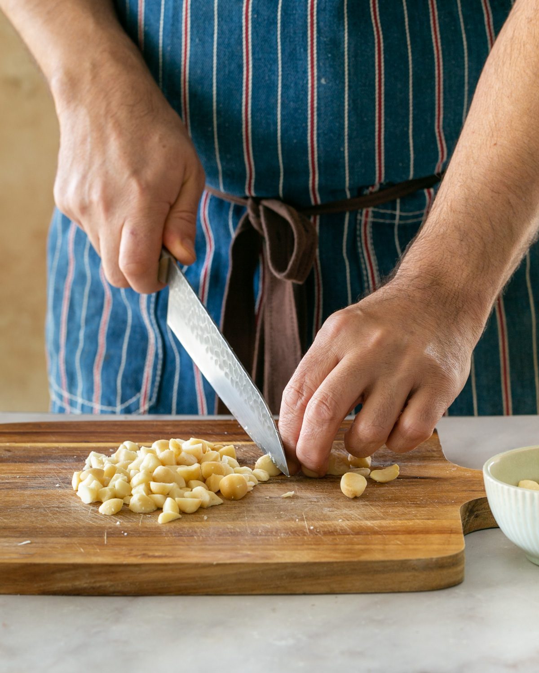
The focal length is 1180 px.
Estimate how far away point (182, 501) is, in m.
0.691
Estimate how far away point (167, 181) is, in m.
0.837
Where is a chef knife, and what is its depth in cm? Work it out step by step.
Pixel: (218, 360)
Edge pixels: (161, 254), (288, 476)
Apparent size = sqrt((288 - 161)^2 + (476 - 254)^2) = 256 px
Actual size: about 17.5 cm
Depth = focal length * actual size / apparent size = 1180 * 17.5 / 256 = 80.7 cm
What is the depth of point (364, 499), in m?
0.708
